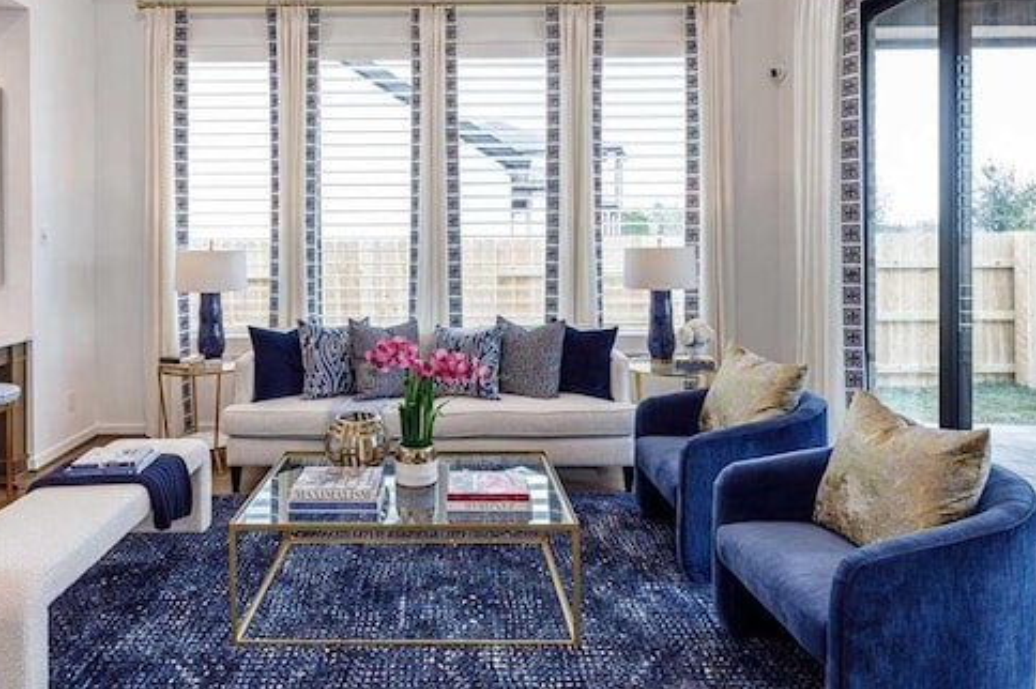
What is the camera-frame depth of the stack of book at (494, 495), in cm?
293.8
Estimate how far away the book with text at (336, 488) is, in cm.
302.1
